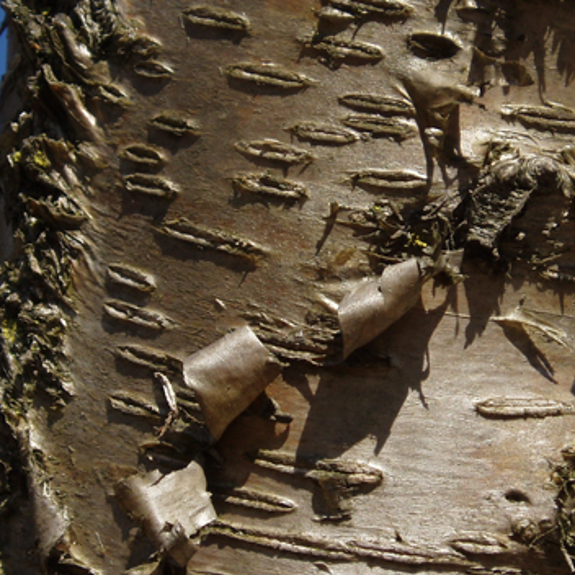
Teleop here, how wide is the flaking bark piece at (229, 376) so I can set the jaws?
0.02 m

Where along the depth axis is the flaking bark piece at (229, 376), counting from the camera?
0.36 m

